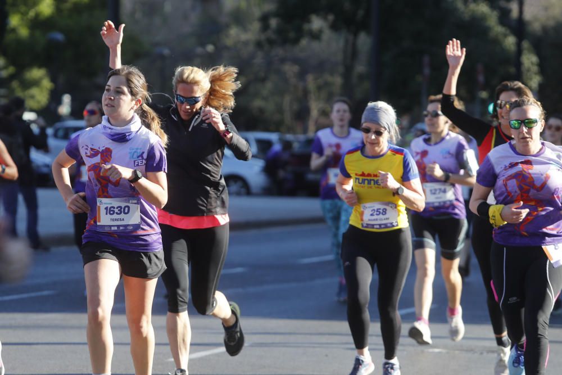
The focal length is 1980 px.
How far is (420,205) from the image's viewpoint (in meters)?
12.4

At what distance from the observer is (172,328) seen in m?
11.7

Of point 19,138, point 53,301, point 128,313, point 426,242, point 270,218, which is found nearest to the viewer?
point 128,313

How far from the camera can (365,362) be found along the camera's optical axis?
40.2 feet

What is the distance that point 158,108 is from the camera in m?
12.2

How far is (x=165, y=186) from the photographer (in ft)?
34.3

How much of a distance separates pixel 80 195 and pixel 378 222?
8.81 feet

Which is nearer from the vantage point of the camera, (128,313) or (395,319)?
(128,313)

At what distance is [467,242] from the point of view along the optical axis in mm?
23859

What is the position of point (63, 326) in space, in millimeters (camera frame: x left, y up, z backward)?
(1789, -1143, -16312)

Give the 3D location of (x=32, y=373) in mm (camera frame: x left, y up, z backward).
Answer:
(1599, -1199, -12766)

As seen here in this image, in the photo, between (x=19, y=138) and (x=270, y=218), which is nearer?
(x=19, y=138)

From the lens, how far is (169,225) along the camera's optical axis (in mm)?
11875

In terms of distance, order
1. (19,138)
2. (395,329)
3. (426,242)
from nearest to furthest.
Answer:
(395,329) → (426,242) → (19,138)

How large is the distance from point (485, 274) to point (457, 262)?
2892 mm

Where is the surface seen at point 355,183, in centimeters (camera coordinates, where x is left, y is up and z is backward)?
(-48, 3, -1267)

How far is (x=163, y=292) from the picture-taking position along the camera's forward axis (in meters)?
20.2

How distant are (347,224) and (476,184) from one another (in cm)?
668

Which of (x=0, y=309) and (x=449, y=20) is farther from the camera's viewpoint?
(x=449, y=20)

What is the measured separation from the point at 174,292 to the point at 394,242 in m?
1.63

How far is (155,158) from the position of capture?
34.2 feet

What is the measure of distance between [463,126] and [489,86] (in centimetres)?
5756

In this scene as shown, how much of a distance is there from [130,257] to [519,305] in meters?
2.21
